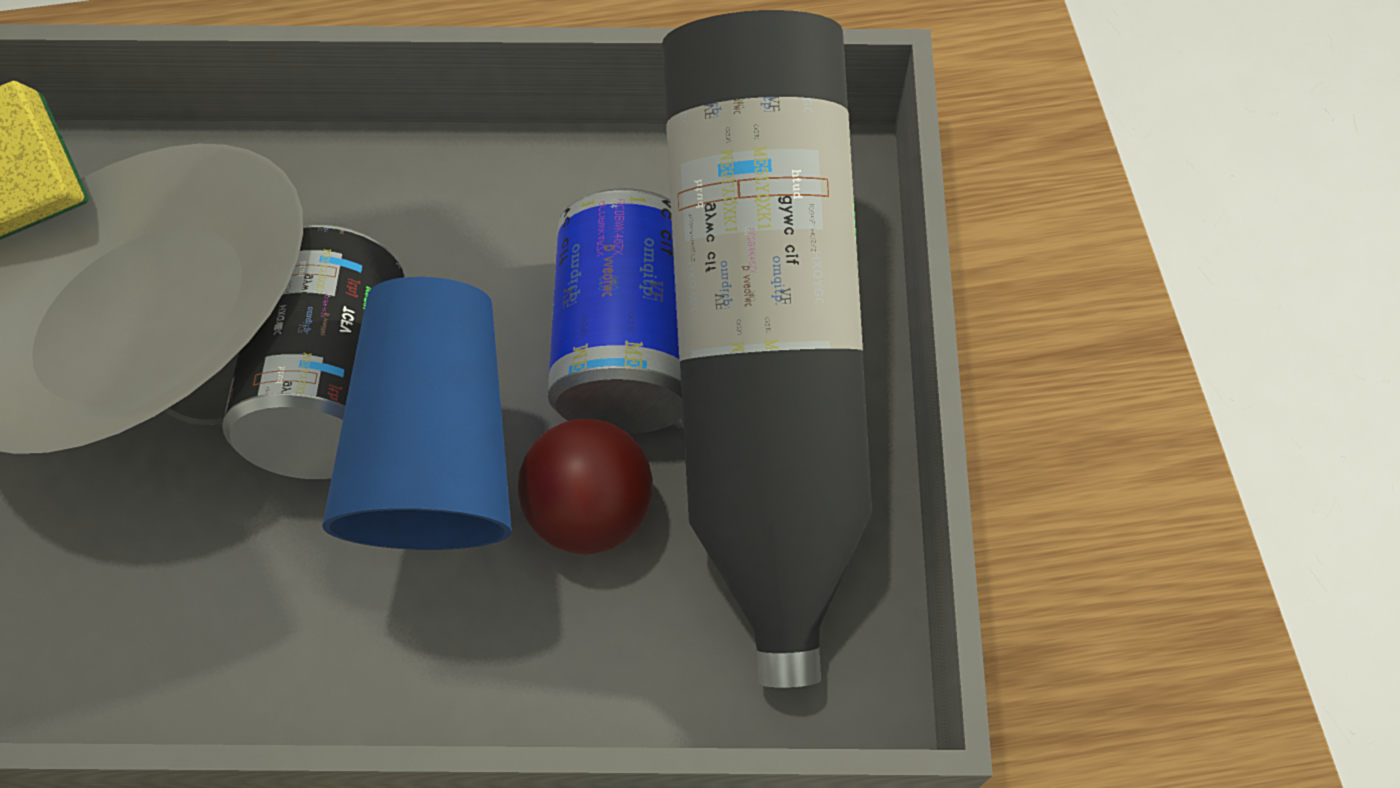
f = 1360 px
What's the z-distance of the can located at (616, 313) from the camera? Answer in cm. 66.8 cm
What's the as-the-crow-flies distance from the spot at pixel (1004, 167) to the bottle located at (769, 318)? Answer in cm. 25.6 cm
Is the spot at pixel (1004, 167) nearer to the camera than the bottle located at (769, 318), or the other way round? the bottle located at (769, 318)
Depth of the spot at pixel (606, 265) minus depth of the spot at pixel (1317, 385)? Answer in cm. -85.1 cm
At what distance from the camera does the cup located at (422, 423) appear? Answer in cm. 58.6 cm
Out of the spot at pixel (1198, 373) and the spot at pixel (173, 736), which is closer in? the spot at pixel (173, 736)
